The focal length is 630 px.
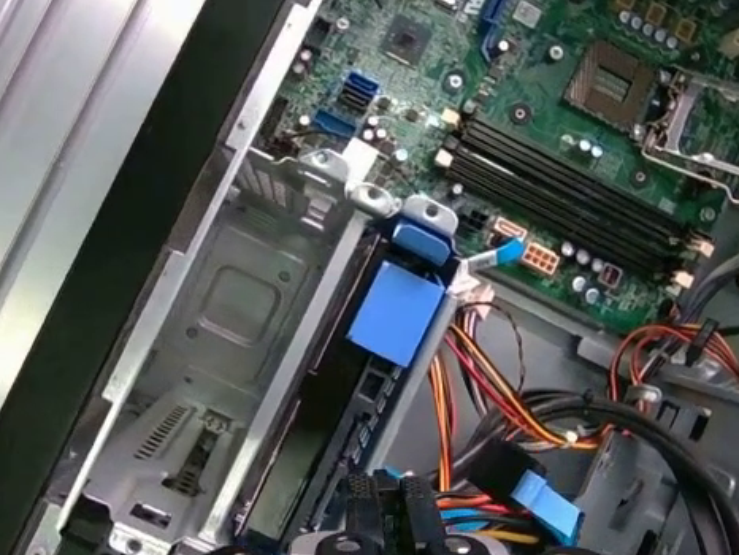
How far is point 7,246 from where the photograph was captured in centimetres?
32.5

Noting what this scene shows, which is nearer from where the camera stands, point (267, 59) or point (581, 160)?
point (267, 59)

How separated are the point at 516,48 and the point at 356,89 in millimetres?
91

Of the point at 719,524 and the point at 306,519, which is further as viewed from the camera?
the point at 719,524

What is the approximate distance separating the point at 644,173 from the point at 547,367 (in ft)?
0.390

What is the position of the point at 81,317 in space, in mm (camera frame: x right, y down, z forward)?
(-75, 11, 161)

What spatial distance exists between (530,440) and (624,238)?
0.398 feet

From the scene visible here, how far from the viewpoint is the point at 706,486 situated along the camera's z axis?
0.839ft

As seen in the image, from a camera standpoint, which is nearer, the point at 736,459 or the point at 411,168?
the point at 736,459

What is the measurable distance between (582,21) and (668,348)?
0.182 meters

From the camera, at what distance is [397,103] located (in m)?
0.329

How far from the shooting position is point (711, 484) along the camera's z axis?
25.4 centimetres

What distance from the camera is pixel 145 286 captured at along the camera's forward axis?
0.164 m

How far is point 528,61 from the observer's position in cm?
33.8

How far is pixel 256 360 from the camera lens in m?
0.336

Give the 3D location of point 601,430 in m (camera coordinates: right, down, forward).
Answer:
(0.112, 0.074, 0.307)

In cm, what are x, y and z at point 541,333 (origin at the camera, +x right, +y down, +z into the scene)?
(9.5, 3.1, 35.1)

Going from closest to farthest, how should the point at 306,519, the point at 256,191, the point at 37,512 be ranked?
the point at 37,512
the point at 306,519
the point at 256,191

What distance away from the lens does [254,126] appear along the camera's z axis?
172 mm

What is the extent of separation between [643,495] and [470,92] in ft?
0.716

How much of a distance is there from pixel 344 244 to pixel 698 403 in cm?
21.2

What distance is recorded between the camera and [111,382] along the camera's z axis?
16.8cm

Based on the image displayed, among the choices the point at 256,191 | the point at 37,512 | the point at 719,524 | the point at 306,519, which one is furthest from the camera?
the point at 256,191
